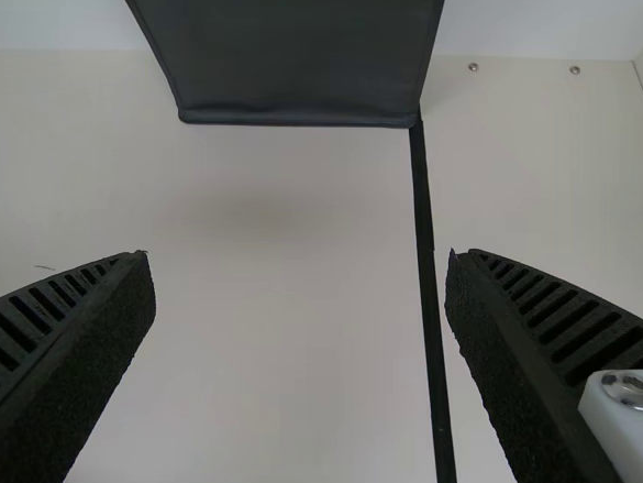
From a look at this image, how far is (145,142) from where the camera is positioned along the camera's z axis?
531 mm

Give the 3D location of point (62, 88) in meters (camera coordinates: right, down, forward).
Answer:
(-0.342, -0.202, 0.568)

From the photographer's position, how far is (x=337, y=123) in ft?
1.754

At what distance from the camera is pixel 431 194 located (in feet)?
1.634

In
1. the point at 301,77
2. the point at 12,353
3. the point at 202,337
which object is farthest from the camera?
the point at 301,77

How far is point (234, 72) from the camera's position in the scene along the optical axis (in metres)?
0.476

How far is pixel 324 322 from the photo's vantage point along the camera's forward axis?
0.439 m

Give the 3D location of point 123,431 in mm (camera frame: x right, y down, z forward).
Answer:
(-182, 175, 399)

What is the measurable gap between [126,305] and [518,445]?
86mm

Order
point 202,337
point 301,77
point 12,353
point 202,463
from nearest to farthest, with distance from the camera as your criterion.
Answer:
point 12,353, point 202,463, point 202,337, point 301,77

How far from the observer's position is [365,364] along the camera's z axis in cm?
42.2

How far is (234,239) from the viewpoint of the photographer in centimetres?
47.7

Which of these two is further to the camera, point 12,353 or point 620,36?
point 620,36

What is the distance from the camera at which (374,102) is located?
1.683 ft

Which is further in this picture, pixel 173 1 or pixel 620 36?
pixel 620 36

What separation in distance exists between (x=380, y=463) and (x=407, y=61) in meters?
0.400

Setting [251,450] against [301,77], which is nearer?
[251,450]

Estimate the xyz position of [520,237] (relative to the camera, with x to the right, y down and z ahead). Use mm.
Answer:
(222, -5, 475)

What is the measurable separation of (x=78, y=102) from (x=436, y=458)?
0.587 m

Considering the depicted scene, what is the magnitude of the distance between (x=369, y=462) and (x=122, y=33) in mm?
598

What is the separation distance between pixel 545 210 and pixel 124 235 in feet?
1.564

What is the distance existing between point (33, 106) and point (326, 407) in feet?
1.717

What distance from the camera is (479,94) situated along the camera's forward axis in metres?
0.560
